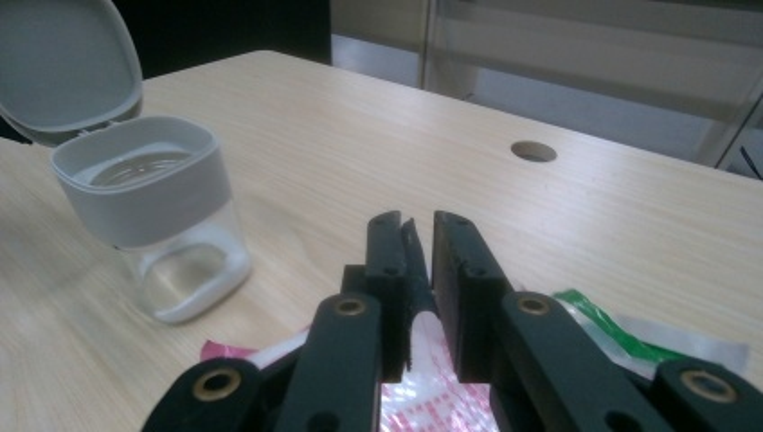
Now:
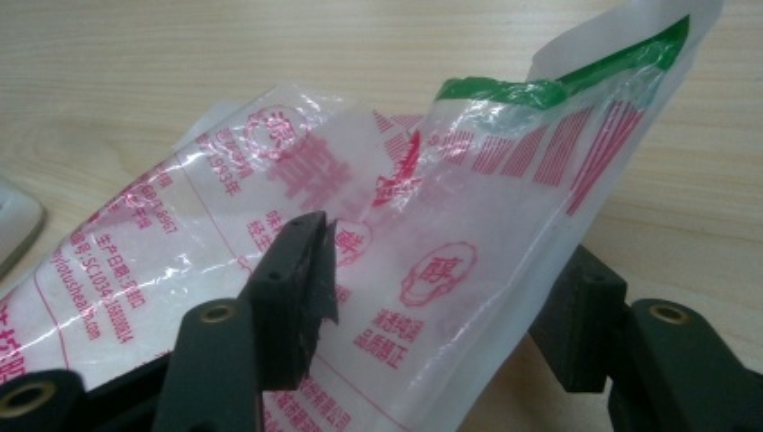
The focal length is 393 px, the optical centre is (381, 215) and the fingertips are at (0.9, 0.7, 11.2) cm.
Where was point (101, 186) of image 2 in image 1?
[291, 263]
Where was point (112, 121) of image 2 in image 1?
[297, 214]
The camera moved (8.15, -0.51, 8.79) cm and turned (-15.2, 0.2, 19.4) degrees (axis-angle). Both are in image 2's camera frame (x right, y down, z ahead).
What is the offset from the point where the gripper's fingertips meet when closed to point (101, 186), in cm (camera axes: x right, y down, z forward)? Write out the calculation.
Match in image 1: (291, 263)
Lens distortion: small
Without the rotation = (291, 263) rotated by (15.2, -0.2, -19.4) degrees = (294, 188)
Parallax in x = 294 - 101 = 193 px
Pixels from centre = 294 - 381 = -87 px
Depth = (focal length * move right - pixels from centre * move ahead) / parallax = (393 * 8.15 - (-87) * 8.79) / 193 = (3202.95 - (-764.73)) / 193 = 3967.68 / 193 = 20.6 cm
Right of the camera = (x - centre x) * depth / focal length = (101 - 381) * 20.6 / 393 = -14.7 cm
Down from the camera = (y - centre y) * depth / focal length = (186 - 215) * 20.6 / 393 = -1.5 cm
Offset = (right, down, depth) - fingertips = (-14.7, -1.5, 20.6) - (0.9, 0.7, 11.2) = (-15.6, -2.2, 9.4) cm
Is that point where the fingertips would close? no
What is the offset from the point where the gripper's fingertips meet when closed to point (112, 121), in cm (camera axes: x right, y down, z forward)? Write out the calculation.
Match in image 1: (297, 214)
Lens distortion: small
Without the rotation = (297, 214) rotated by (15.2, -0.2, -19.4) degrees = (280, 139)
Parallax in x = 280 - 112 = 168 px
Pixels from centre = 280 - 381 = -101 px
Depth = (focal length * move right - pixels from centre * move ahead) / parallax = (393 * 8.15 - (-101) * 8.79) / 168 = (3202.95 - (-887.79)) / 168 = 4090.74 / 168 = 24.3 cm
Right of the camera: about -16.8 cm
Down from the camera: about -5.9 cm
Offset = (right, down, depth) - fingertips = (-16.8, -5.9, 24.3) - (0.9, 0.7, 11.2) = (-17.7, -6.6, 13.1) cm
Is that point where the fingertips would close? no
